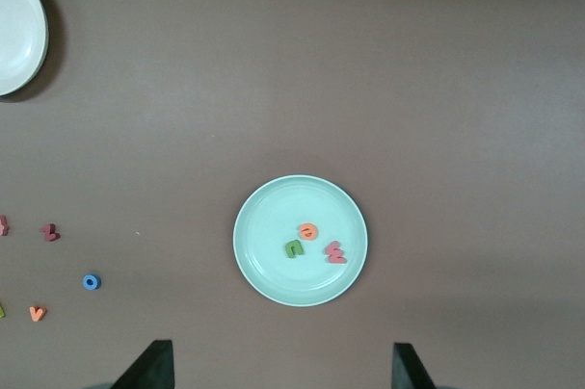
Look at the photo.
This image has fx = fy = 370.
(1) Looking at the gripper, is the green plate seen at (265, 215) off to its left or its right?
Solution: Left.
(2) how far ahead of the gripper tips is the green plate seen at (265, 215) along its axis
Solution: 40.6 centimetres.
